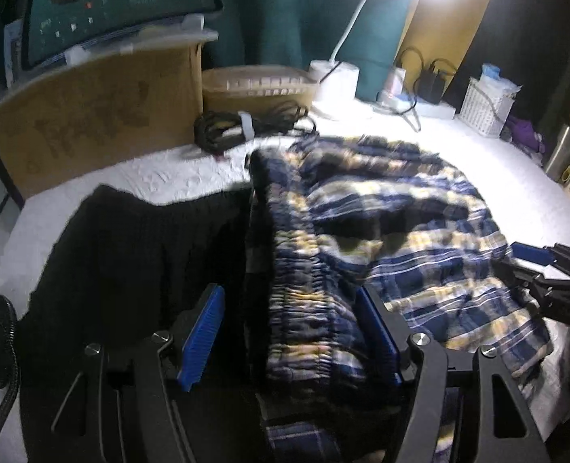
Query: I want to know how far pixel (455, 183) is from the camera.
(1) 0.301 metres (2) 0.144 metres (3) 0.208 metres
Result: 3
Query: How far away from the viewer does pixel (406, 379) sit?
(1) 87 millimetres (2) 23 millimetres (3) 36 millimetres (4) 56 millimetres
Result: 4
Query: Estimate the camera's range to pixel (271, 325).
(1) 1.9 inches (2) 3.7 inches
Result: 2
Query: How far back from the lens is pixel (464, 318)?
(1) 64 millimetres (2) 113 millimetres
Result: 2
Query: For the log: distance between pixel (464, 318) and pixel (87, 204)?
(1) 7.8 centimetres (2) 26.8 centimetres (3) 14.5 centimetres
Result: 2
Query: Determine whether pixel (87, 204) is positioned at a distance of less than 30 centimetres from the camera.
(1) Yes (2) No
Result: 1
